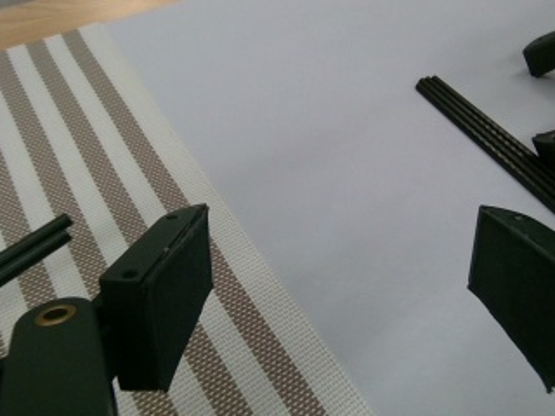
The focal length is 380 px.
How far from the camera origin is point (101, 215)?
0.623ft

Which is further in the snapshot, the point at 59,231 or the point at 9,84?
the point at 9,84

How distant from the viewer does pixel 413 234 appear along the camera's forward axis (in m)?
0.181

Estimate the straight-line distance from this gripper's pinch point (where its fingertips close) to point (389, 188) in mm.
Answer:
95

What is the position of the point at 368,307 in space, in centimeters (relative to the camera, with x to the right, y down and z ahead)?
(4.0, 4.4, 16.2)

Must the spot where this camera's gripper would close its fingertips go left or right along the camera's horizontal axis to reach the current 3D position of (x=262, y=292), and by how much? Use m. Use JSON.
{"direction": "left", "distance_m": 0.025}

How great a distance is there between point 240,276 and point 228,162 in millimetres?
67

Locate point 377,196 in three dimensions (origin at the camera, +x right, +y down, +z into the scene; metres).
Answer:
(0.052, -0.006, 0.193)

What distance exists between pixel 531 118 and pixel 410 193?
0.349 ft

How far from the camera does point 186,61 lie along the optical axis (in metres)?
0.252

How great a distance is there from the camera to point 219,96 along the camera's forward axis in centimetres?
23.5

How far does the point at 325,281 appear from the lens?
16.9 centimetres

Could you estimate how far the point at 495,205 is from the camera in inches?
7.45

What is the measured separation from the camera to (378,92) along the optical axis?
23.6 cm

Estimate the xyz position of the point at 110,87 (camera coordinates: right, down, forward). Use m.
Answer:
(-0.102, -0.074, 0.240)

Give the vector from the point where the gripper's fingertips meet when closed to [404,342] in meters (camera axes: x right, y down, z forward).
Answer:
(0.034, 0.049, 0.042)

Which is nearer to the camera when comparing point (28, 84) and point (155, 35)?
point (28, 84)

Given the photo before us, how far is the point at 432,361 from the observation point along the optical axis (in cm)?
14.9

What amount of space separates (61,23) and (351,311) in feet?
1.039

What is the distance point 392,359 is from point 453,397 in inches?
1.05

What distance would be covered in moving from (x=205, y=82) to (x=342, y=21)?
0.385 feet

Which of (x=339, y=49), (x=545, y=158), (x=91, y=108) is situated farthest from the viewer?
(x=339, y=49)

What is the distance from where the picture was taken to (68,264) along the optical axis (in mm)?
176

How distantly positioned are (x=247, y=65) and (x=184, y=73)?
40mm

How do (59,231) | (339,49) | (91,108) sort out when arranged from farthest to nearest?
(339,49) → (91,108) → (59,231)

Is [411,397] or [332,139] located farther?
[332,139]

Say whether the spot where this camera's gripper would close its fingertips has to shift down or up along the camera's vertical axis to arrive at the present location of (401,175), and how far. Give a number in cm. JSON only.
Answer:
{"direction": "up", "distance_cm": 2.5}
